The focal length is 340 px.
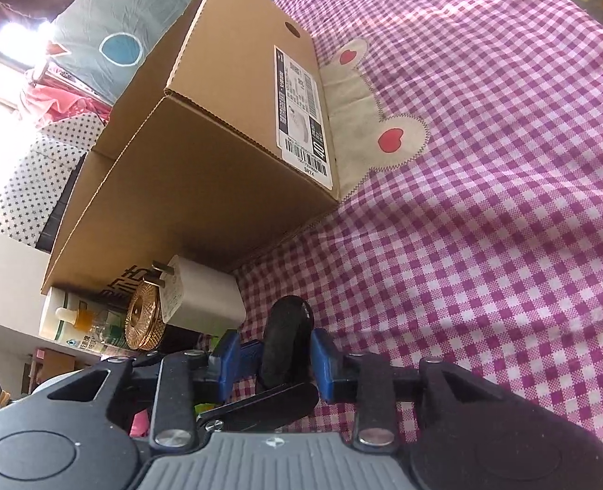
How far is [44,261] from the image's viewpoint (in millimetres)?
849

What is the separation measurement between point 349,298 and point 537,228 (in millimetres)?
89

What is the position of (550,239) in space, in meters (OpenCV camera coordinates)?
(0.089, -0.003, 0.101)

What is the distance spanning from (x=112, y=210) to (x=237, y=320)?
0.317 feet

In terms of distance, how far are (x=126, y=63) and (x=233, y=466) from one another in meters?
1.773

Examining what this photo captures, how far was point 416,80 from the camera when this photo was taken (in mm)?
176

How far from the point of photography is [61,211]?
996 millimetres

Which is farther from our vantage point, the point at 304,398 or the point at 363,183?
the point at 363,183

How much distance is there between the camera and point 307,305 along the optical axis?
0.155 metres

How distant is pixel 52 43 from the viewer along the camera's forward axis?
1.140m

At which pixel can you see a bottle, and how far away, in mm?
[78, 323], 236 mm

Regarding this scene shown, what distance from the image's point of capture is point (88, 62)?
128.3 centimetres

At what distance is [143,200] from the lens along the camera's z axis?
166 millimetres

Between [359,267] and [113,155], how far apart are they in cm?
37.7

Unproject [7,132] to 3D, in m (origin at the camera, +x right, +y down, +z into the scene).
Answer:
(-1.614, -0.650, 1.344)

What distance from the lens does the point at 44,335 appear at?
9.46 inches

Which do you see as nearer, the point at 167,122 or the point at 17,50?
the point at 167,122

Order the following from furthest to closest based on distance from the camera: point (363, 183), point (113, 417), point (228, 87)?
1. point (363, 183)
2. point (228, 87)
3. point (113, 417)
